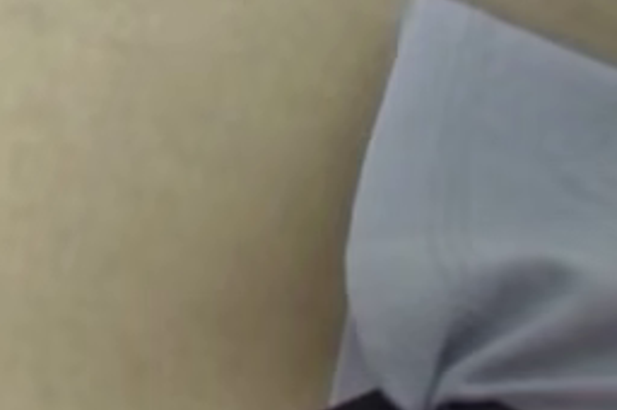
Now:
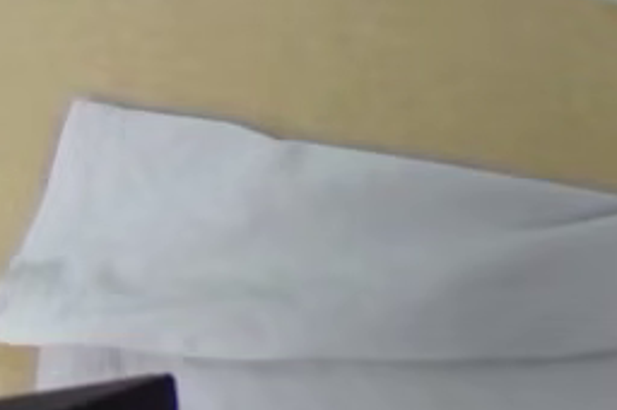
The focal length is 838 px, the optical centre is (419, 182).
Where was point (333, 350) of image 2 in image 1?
out of view
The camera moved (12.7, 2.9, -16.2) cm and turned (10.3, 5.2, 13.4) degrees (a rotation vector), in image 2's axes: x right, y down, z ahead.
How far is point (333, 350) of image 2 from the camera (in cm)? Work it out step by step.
Same point in image 1: out of view, so can't triangulate
Depth ≈ 32.7 cm
